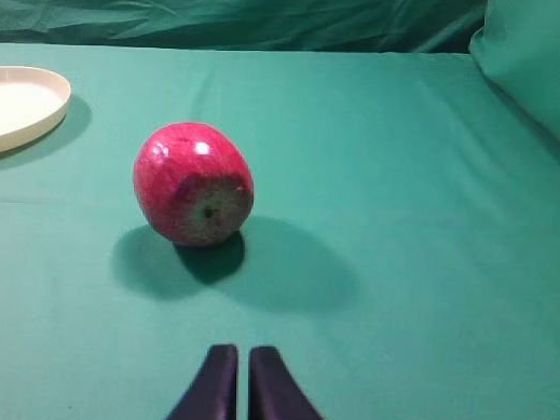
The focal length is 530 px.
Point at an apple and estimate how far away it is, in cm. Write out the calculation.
Location: (192, 177)
Opposite edges: (164, 126), (221, 241)
Span in the image = √((221 - 164)² + (241 - 126)²) = 128 px
True span ≈ 8.3 cm
Distance = focal length × true span / span in the image = 530 × 8.3 / 128 = 34.4 cm
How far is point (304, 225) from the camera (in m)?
0.40
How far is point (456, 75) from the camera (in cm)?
61.7
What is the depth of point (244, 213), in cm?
33.8
